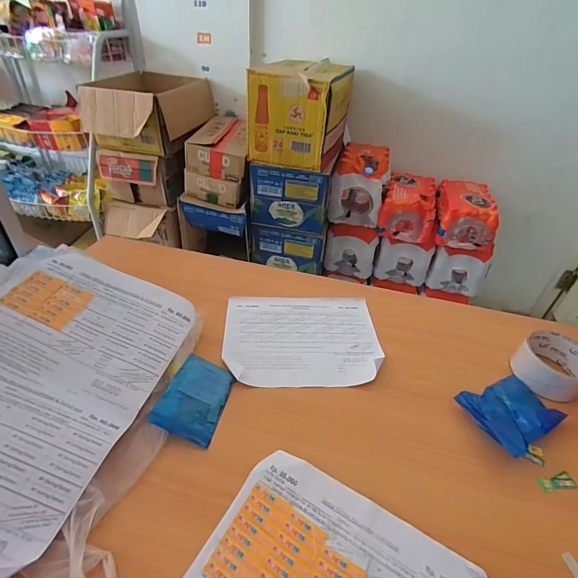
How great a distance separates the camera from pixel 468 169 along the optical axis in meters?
1.550

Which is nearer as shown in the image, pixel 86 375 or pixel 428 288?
pixel 86 375

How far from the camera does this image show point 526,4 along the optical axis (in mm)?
1218

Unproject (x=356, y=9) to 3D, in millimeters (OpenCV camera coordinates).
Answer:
(273, -1131, 1421)

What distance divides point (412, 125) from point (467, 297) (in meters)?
0.794

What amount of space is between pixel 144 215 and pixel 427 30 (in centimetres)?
133.7

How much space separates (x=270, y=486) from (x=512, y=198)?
5.452 feet

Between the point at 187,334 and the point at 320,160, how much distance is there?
2.926 feet

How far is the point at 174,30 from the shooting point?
4.643ft

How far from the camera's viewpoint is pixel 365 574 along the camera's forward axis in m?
0.289

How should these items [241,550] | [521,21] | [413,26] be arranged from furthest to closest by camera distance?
[413,26], [521,21], [241,550]

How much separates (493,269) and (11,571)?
1878 millimetres

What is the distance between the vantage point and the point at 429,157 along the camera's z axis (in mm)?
1587

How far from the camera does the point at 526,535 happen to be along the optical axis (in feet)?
1.054

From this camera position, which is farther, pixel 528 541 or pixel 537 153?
pixel 537 153

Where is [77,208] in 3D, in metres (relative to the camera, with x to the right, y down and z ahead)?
(-0.878, -0.337, 1.460)

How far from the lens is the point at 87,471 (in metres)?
0.314

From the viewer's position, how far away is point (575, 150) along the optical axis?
4.490ft

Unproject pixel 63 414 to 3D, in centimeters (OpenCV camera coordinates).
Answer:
(-22.0, 12.2, 34.2)

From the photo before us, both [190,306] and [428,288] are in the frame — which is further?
[428,288]

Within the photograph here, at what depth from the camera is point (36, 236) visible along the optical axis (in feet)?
5.887

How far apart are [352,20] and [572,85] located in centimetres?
87.1

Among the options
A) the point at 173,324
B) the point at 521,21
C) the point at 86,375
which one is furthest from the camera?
the point at 521,21
